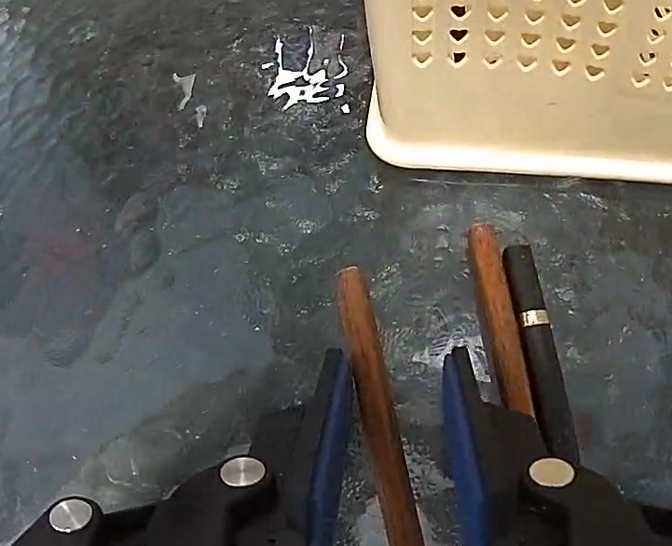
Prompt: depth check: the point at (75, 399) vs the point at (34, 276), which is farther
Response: The point at (34, 276), by depth.

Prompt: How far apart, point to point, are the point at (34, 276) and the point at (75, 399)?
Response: Straight line: 47 mm.

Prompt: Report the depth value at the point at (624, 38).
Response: Around 117 mm.

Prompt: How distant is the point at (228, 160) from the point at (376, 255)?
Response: Somewhere around 60 mm.

